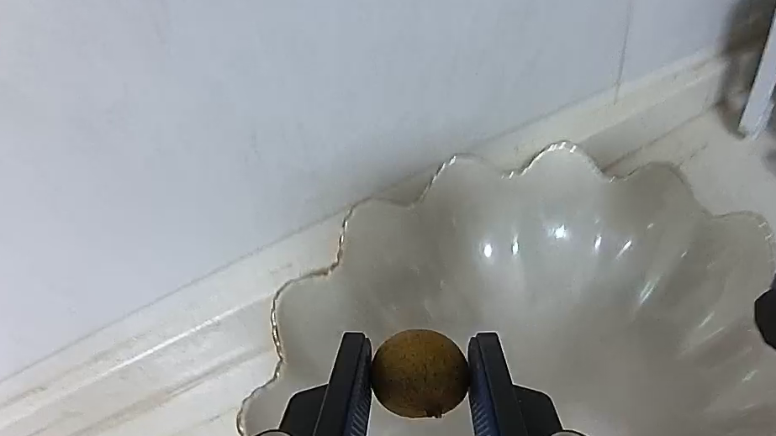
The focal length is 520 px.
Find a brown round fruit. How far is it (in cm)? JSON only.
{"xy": [421, 373], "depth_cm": 11.2}
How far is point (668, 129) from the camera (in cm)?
39.4
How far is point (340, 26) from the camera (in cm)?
21.5
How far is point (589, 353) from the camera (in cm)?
27.3
